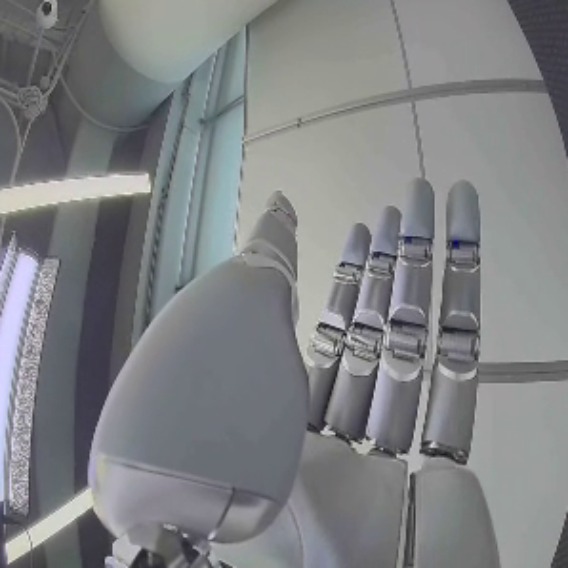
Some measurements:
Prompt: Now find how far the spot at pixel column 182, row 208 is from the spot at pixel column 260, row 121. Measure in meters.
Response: 1.1 metres.

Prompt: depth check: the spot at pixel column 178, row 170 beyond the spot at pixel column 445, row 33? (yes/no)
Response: Yes.

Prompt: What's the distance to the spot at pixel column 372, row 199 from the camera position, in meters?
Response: 0.9 metres.

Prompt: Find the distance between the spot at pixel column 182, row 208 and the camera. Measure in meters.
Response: 2.0 metres.

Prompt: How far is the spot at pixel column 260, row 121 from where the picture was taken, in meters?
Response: 1.2 metres.

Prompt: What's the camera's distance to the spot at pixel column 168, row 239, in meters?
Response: 1.9 metres.

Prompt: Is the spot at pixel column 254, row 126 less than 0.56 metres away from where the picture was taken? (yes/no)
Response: No.

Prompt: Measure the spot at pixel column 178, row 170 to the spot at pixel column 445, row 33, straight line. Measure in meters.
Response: 1.9 metres.

